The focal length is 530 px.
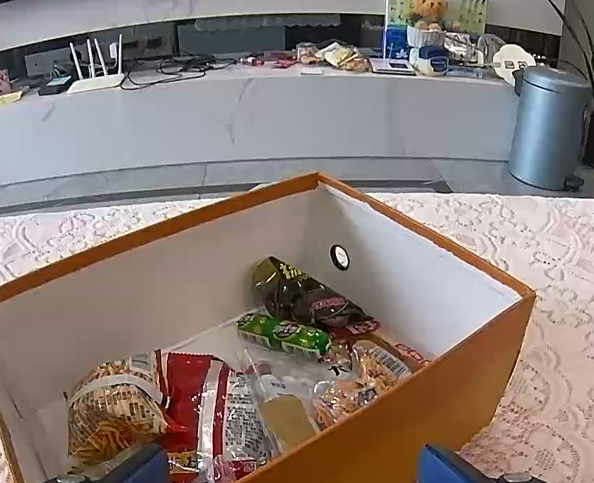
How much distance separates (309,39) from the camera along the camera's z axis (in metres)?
1.96

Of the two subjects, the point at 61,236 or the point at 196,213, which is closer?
the point at 196,213

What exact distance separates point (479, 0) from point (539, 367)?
6.040 ft

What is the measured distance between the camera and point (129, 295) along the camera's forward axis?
1.219ft

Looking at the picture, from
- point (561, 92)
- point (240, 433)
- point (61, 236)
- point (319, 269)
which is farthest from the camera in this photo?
point (561, 92)

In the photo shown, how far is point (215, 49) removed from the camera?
1.94 meters

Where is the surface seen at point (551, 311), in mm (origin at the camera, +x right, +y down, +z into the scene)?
(246, 60, 466)

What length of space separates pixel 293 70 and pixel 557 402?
1617 mm

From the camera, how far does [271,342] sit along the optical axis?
40.5 cm

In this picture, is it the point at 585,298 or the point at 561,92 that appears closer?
the point at 585,298

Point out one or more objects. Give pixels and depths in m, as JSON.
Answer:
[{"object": "noodle-snack bag", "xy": [110, 411], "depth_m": 0.296}, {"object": "dark pack", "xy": [305, 297], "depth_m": 0.416}, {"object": "red pack", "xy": [206, 400], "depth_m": 0.335}, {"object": "open orange box", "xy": [348, 463], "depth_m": 0.230}, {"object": "green pack", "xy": [283, 335], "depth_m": 0.392}]

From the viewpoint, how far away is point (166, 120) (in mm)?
1777

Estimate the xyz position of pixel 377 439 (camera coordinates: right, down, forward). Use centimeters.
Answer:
(4.0, 9.4, 23.9)

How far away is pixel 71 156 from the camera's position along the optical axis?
71.02 inches

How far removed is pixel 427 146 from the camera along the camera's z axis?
1.87m

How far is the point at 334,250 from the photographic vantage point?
458 millimetres

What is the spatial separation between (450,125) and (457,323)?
5.279ft

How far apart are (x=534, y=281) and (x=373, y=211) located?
224 mm
